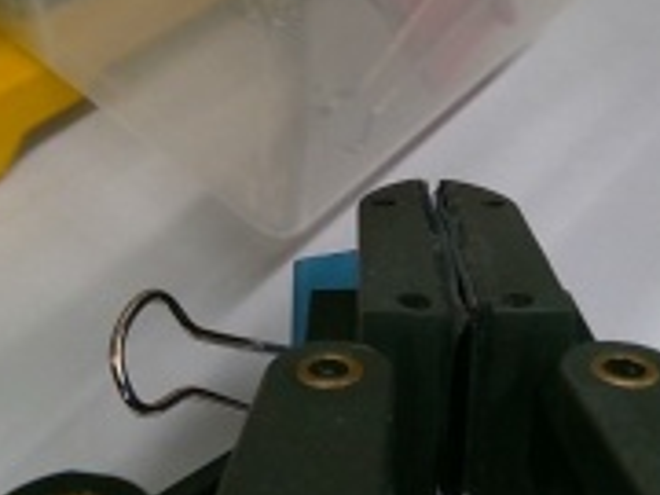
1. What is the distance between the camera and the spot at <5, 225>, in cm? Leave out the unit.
18.1
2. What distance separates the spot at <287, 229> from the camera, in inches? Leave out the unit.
6.0
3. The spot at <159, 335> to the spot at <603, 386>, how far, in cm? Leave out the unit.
11.2
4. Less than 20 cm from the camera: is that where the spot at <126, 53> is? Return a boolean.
True
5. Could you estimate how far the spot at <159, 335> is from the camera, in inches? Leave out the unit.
6.6
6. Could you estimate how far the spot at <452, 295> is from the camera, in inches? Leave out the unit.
3.7
